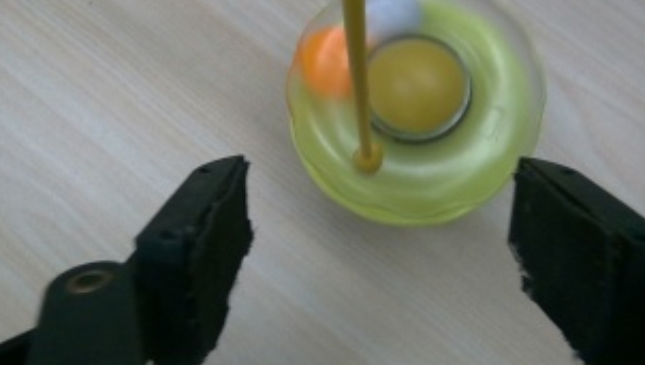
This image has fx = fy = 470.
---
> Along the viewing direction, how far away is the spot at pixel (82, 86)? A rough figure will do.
Around 213 mm.
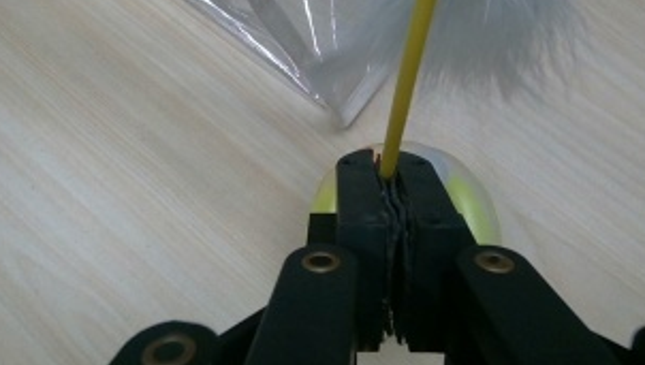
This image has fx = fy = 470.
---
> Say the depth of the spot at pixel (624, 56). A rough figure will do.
Around 267 mm.
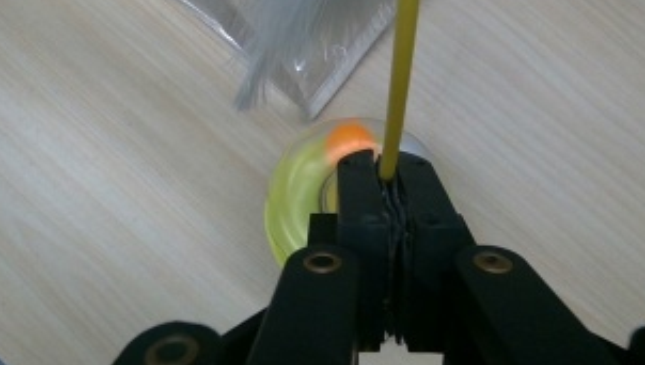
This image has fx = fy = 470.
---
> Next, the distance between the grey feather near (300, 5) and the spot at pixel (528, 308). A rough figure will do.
Close to 279 mm.
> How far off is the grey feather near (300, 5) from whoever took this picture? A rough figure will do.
Its depth is about 302 mm.
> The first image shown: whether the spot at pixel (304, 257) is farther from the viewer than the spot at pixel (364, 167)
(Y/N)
Y
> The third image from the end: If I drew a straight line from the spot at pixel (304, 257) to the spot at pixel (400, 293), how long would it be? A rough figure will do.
~44 mm
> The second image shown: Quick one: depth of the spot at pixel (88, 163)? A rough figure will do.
Somewhere near 269 mm.
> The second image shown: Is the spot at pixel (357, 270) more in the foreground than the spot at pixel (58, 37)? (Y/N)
Y
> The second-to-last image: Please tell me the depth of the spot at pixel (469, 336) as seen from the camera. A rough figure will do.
69 mm or so.
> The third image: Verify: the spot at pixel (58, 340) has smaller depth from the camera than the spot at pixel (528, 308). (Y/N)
N
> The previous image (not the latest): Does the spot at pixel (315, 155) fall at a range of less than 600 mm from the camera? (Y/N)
Y
